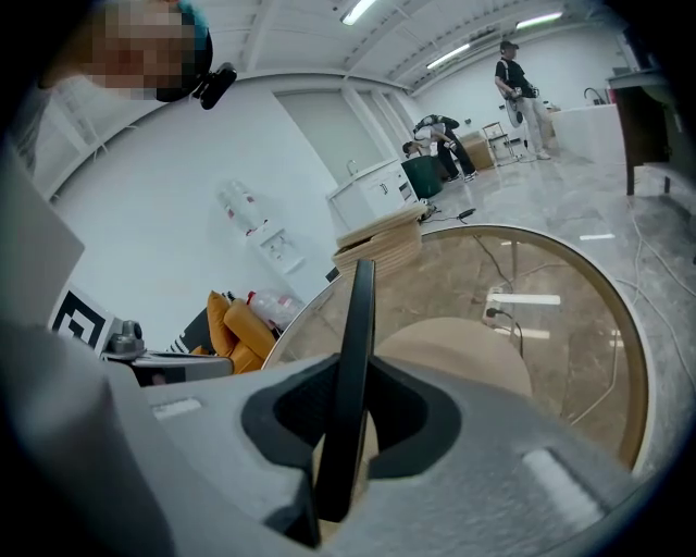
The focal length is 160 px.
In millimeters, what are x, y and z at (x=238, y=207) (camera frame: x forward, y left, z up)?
(1103, 914, 521)

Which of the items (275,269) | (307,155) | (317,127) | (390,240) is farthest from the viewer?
(317,127)

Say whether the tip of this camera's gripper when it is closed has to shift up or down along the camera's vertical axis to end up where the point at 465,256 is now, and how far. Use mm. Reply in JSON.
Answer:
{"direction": "up", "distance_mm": 91}

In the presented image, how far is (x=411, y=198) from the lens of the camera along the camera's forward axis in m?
2.031

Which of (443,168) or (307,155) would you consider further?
(443,168)

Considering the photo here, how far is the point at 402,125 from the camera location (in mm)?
2951

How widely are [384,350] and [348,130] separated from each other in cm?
308.3

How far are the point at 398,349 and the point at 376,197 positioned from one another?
1534 millimetres

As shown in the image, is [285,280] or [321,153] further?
[321,153]

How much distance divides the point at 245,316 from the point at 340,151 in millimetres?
2382

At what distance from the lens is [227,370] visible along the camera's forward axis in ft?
0.473

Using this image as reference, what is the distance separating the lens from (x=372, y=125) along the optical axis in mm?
2379

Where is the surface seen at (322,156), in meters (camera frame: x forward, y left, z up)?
(1.866, 0.408, 1.520)

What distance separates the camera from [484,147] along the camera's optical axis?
1954 millimetres

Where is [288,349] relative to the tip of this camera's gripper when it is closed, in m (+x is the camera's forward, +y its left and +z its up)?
(0.283, 0.162, -0.148)

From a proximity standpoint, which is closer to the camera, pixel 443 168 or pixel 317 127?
pixel 317 127

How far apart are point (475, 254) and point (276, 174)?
1.820 m

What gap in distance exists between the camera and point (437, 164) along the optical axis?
2.641 m

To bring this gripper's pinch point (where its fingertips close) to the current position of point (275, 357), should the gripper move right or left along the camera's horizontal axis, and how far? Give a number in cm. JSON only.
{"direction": "left", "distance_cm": 18.7}

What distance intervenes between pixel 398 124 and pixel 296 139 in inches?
111.03

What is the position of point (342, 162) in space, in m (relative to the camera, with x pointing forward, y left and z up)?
(2.068, 0.165, 1.554)

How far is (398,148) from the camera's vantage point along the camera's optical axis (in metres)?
2.968

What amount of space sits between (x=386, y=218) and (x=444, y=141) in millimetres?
2955

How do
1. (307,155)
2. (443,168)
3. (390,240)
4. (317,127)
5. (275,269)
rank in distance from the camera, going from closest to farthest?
(390,240) → (275,269) → (307,155) → (317,127) → (443,168)

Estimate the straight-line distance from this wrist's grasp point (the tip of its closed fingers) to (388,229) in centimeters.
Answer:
24.4

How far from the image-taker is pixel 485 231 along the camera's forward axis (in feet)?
0.933

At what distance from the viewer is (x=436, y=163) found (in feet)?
8.642
